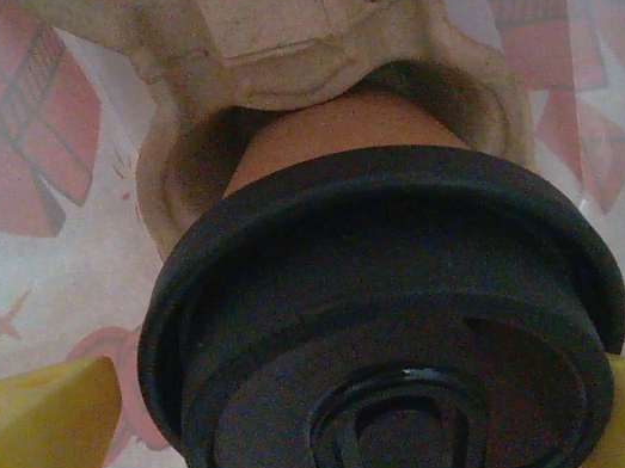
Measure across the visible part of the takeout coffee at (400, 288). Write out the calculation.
Physical size ≈ 7.8 cm
Edges: (154, 288), (622, 288)
Size in the image = 622 − 154 = 468 px
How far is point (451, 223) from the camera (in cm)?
6.9
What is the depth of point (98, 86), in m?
0.148
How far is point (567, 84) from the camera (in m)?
0.158
